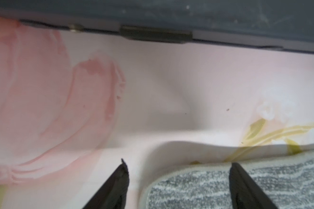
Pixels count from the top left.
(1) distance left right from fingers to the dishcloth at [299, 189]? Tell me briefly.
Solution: 107 millimetres to the right, roughly.
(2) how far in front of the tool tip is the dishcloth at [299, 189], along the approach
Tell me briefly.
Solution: About 24 millimetres along the axis.
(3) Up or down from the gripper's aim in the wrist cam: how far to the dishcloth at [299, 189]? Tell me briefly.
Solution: Looks like 57 millimetres down.
